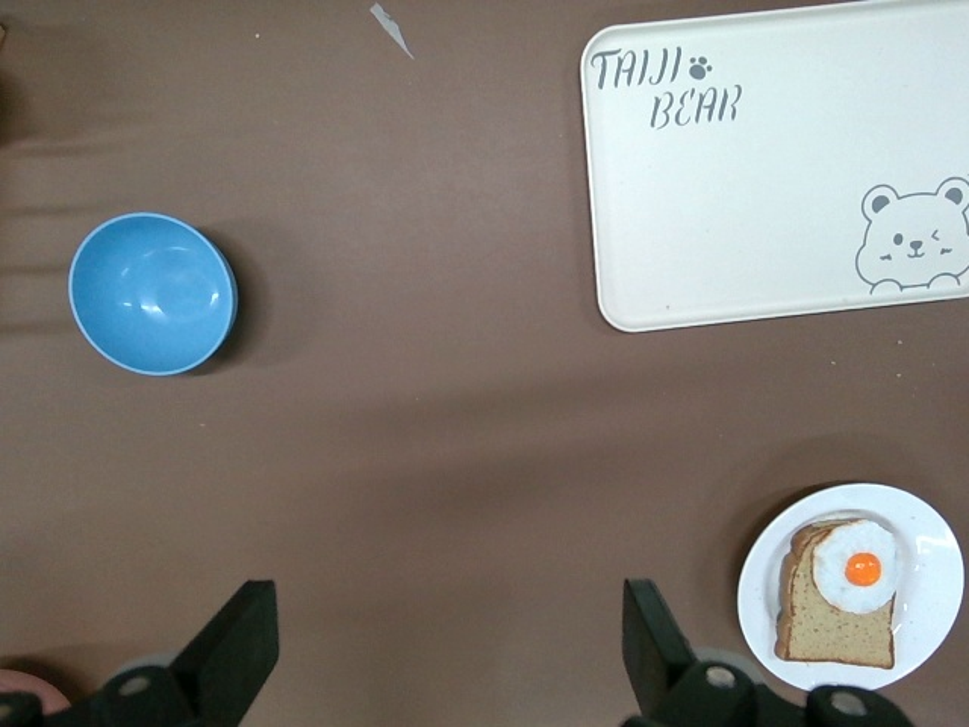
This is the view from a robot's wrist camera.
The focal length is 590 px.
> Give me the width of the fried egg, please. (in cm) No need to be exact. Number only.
8
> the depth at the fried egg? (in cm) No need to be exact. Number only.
56
